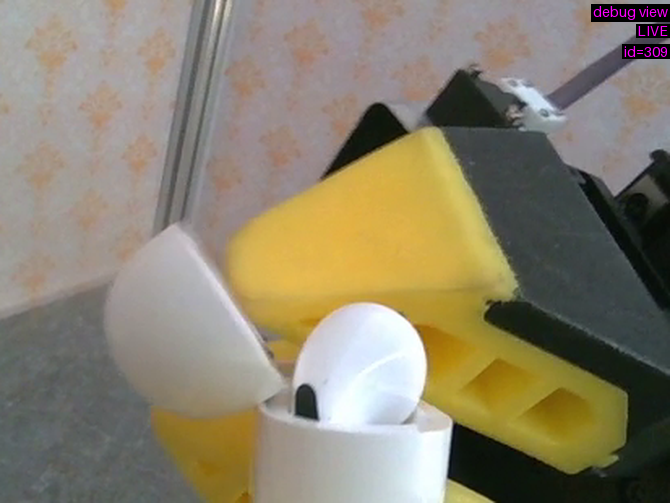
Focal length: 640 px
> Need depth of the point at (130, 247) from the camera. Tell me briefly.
Around 84.3 centimeters.
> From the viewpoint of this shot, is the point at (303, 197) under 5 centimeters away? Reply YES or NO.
NO
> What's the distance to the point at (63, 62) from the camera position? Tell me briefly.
64.2 centimeters.
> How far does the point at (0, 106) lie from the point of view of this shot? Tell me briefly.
Its depth is about 60.1 centimeters.
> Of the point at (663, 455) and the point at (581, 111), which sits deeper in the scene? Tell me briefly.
My answer is the point at (581, 111).
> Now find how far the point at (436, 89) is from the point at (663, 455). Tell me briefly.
I'd say 62.2 centimeters.
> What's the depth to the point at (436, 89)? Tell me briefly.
Roughly 68.8 centimeters from the viewpoint.
